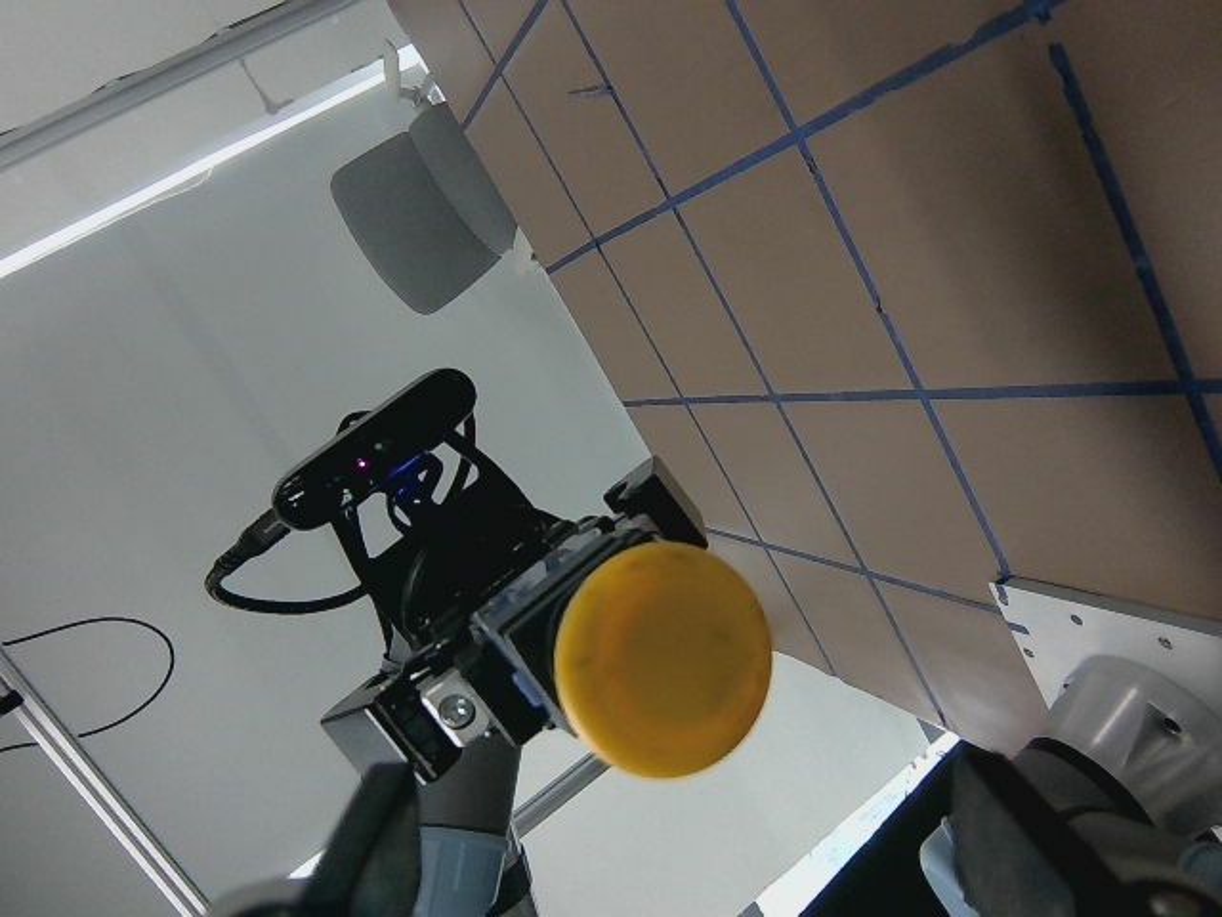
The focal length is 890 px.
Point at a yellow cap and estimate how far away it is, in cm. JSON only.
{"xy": [663, 644], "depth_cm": 15.7}
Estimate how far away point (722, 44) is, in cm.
71.3
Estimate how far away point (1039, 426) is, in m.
0.66
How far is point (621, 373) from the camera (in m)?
1.35
